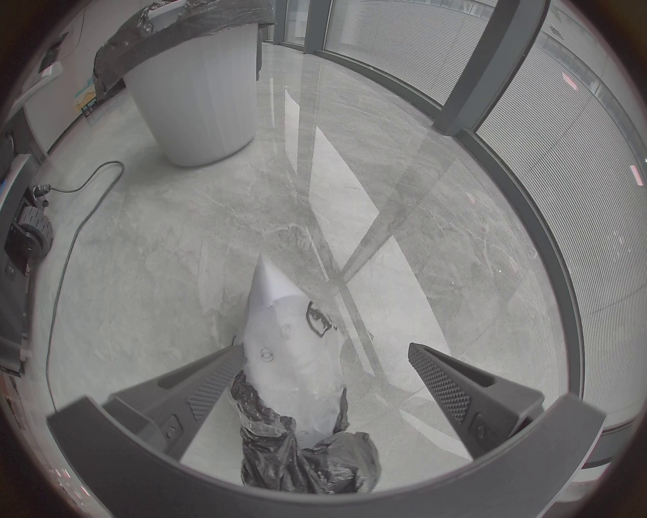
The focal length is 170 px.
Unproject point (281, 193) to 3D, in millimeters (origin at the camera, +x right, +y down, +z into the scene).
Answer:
(-60, -95, 238)

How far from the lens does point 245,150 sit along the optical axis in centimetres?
27.1

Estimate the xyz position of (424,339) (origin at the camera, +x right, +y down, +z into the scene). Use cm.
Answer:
(12.1, 9.5, 18.1)

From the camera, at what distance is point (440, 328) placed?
0.620 feet

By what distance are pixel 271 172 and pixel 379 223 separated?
183 millimetres

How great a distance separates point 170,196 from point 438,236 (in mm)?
438

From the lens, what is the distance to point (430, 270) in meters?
0.220

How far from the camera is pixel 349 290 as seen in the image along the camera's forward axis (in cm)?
19.5

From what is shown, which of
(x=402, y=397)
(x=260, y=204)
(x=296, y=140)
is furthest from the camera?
(x=296, y=140)

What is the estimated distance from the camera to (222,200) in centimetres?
22.2

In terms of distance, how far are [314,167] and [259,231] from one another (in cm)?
14.7

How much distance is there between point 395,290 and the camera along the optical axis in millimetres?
202

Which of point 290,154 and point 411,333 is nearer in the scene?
point 411,333

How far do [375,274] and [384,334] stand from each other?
0.071 meters

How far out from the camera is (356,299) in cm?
19.2

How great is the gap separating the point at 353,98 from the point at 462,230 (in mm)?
544

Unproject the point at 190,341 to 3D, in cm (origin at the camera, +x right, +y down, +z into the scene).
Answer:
(-14.3, 8.8, 15.1)

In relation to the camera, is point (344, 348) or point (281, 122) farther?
point (281, 122)

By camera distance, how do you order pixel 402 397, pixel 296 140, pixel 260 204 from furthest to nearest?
pixel 296 140
pixel 260 204
pixel 402 397

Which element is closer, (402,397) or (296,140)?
(402,397)

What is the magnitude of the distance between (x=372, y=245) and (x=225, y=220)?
0.642ft

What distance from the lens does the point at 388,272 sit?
21.0 centimetres

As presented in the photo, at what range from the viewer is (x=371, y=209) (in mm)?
248
